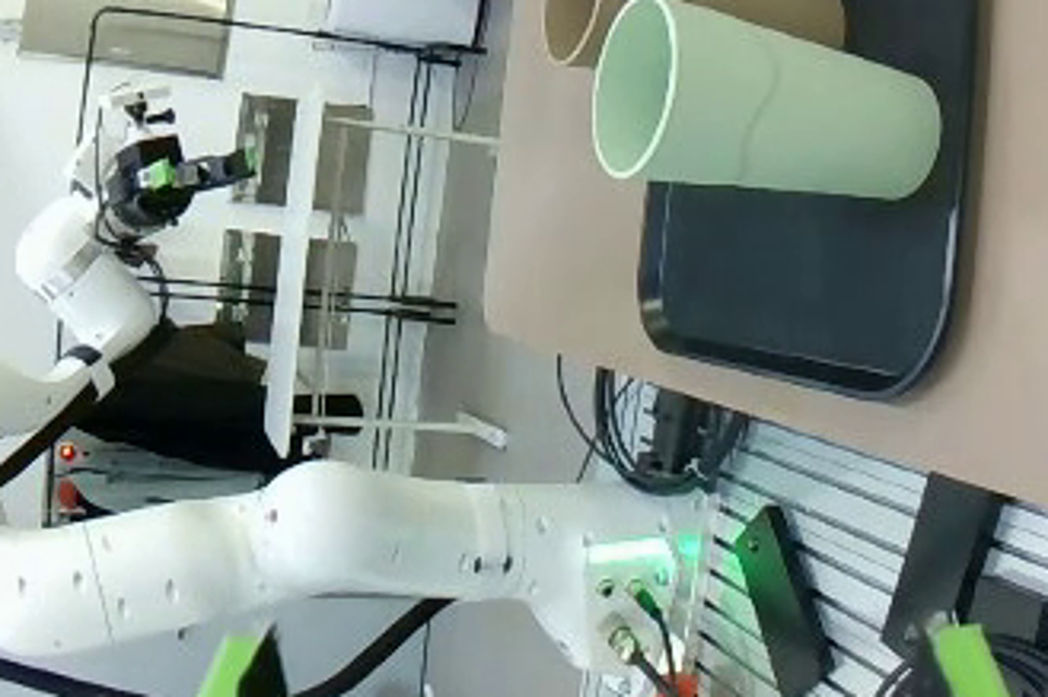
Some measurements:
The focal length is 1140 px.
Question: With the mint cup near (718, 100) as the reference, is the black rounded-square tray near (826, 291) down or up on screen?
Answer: down

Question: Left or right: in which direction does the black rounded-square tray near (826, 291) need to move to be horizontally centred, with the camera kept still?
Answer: left

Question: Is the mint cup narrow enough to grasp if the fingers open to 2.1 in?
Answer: no

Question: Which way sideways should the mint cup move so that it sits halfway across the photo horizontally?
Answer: left

